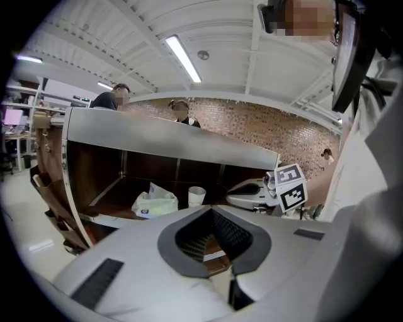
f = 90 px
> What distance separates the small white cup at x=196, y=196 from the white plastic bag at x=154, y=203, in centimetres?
~15.7 cm
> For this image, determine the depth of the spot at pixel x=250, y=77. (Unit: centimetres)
~146.6 cm
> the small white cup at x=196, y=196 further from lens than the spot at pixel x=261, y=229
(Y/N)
Y
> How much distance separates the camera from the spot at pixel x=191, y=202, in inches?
~13.9 in
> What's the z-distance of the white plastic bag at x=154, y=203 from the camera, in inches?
~11.3 in
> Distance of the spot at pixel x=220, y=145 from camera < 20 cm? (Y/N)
N
